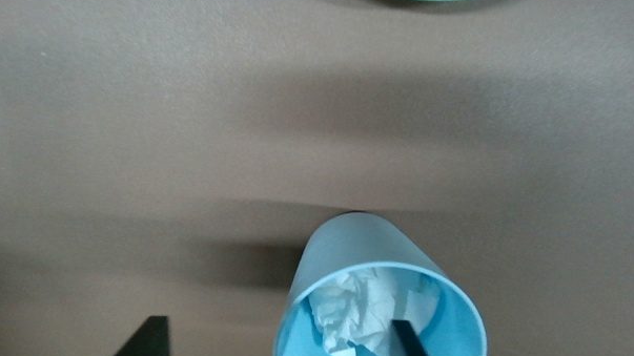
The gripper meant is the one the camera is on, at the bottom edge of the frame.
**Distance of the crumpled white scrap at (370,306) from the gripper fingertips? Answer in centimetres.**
I estimate 4.7 cm.

